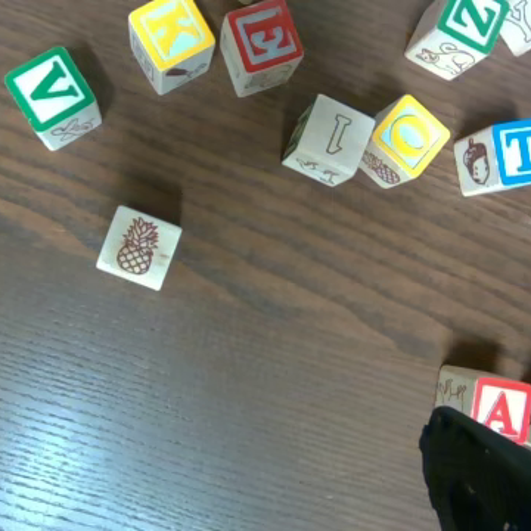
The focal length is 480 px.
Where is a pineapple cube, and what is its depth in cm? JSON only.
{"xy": [142, 238], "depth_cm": 21.0}
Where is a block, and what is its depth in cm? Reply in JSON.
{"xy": [47, 86], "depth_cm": 20.8}
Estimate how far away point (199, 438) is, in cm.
24.1
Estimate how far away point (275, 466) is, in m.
0.244
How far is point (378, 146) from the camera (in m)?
0.222
